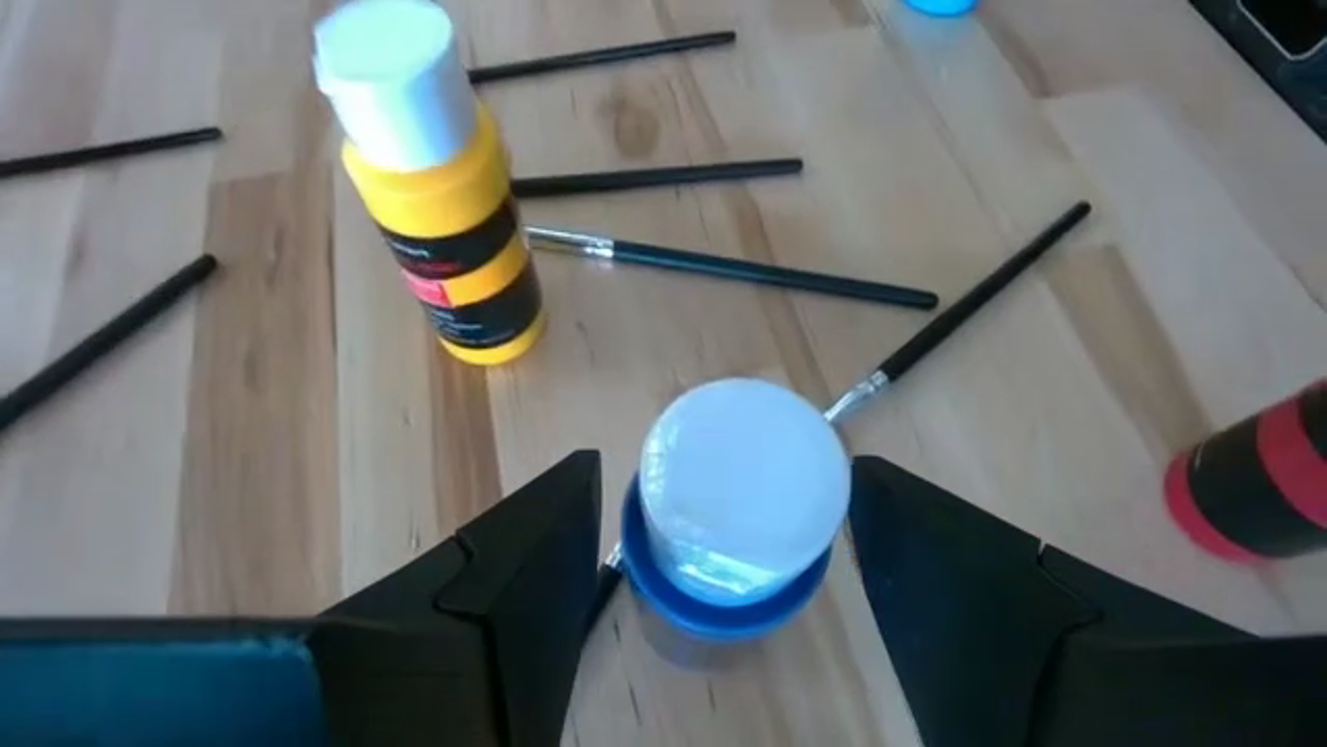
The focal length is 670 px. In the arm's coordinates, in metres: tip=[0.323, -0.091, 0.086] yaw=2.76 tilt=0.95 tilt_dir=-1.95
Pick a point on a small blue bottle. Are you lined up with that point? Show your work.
Small blue bottle: at (739, 517)
Spot straight below the gripper: (729, 496)
Error right in the image ≈ -0.002 m
Error up in the image ≈ -0.014 m
Image right, in the arm's axes = (cos(yaw), sin(yaw)) = (cos(2.76), sin(2.76)) = (-0.928, 0.372)
Image up, in the arm's axes = (-sin(yaw), cos(yaw)) = (-0.372, -0.928)
Move = error right * image right + error up * image up = -0.002 * (-0.928, 0.372) + (-0.014) * (-0.372, -0.928) = (0.007, 0.012) m
New position = tip + move = (0.323, -0.091) + (0.007, 0.012) = (0.330, -0.079) m
Length of the move = sqrt(0.007^2 + 0.012^2) = 0.014 m
Lined up (within 0.02 m)? 0.014 < 0.02, so yes
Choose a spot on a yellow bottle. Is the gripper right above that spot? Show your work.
Yellow bottle: at (448, 198)
Spot straight below the gripper: (729, 496)
Error right in the image ≈ -0.057 m
Error up in the image ≈ 0.065 m
Image right, in the arm's axes = (cos(yaw), sin(yaw)) = (cos(2.76), sin(2.76)) = (-0.928, 0.372)
Image up, in the arm's axes = (-sin(yaw), cos(yaw)) = (-0.372, -0.928)
Move = error right * image right + error up * image up = -0.057 * (-0.928, 0.372) + 0.065 * (-0.372, -0.928) = (0.029, -0.082) m
New position = tip + move = (0.323, -0.091) + (0.029, -0.082) = (0.352, -0.173) m
Length of the move = sqrt(0.029^2 + (-0.082)^2) = 0.087 m
Lined up (within 0.02 m)? 0.087 >= 0.02, so no
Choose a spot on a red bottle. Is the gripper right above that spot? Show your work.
Red bottle: at (1255, 478)
Spot straight below the gripper: (729, 496)
Error right in the image ≈ 0.128 m
Error up in the image ≈ 0.023 m
Image right, in the arm's axes = (cos(yaw), sin(yaw)) = (cos(2.76), sin(2.76)) = (-0.928, 0.372)
Image up, in the arm's axes = (-sin(yaw), cos(yaw)) = (-0.372, -0.928)
Move = error right * image right + error up * image up = 0.128 * (-0.928, 0.372) + 0.023 * (-0.372, -0.928) = (-0.127, 0.026) m
New position = tip + move = (0.323, -0.091) + (-0.127, 0.026) = (0.196, -0.065) m
Length of the move = sqrt((-0.127)^2 + 0.026^2) = 0.130 m
Lined up (within 0.02 m)? 0.130 >= 0.02, so no
